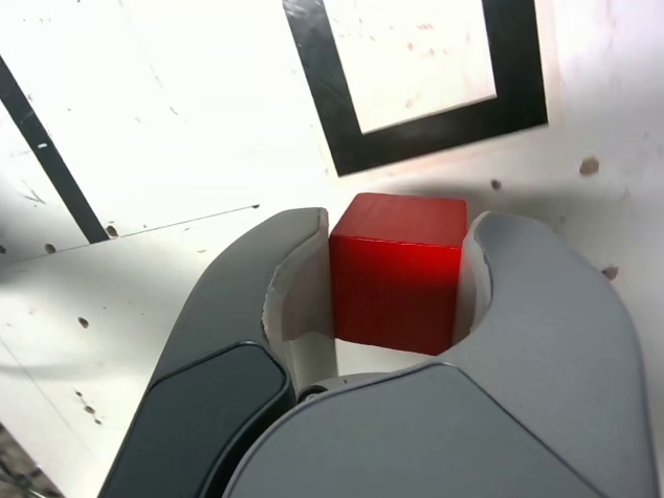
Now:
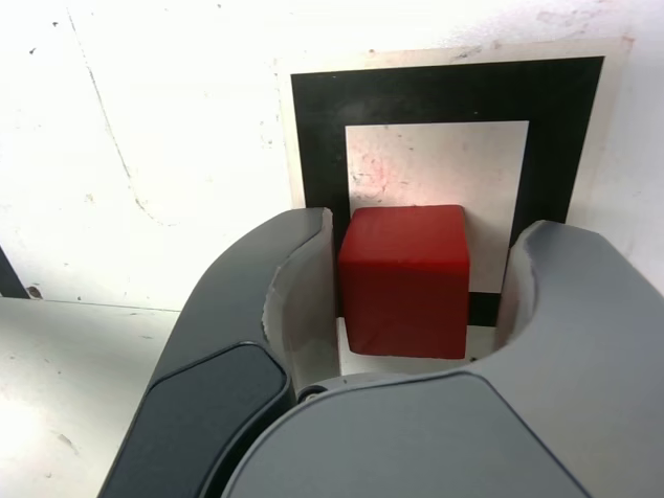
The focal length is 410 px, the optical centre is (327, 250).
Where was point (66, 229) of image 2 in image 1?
[125, 158]
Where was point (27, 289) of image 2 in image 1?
[106, 229]
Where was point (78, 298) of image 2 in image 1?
[144, 226]
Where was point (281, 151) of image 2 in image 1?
[269, 19]
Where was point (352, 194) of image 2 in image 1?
[334, 39]
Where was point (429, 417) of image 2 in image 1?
on the gripper
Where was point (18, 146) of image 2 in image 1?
[82, 91]
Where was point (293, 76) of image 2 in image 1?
out of view
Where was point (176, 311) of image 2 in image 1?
[220, 214]
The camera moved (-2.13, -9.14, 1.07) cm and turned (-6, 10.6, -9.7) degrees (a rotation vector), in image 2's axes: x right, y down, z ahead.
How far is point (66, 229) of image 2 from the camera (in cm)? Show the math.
Match in image 1: (125, 158)
Lens distortion: small
Without the rotation = (125, 158) rotated by (6, -10.6, 9.7) degrees = (37, 52)
Parallax in y = 52 - 229 = -177 px
Pixels from centre = 52 - 250 = -198 px
Depth = (focal length * move down - pixels from centre * move ahead) / parallax = (410 * (-9.14) - (-198) * 1.07) / (-177) = (-3747.4 - (-211.86)) / (-177) = -3535.54 / (-177) = 20.0 cm
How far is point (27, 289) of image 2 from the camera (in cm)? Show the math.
Match in image 1: (106, 229)
Lens distortion: small
Without the rotation = (106, 229) rotated by (6, -10.6, 9.7) degrees = (3, 130)
Parallax in y = 130 - 289 = -159 px
Pixels from centre = 130 - 250 = -120 px
Depth = (focal length * move down - pixels from centre * move ahead) / parallax = (410 * (-9.14) - (-120) * 1.07) / (-159) = (-3747.4 - (-128.4)) / (-159) = -3619 / (-159) = 22.8 cm
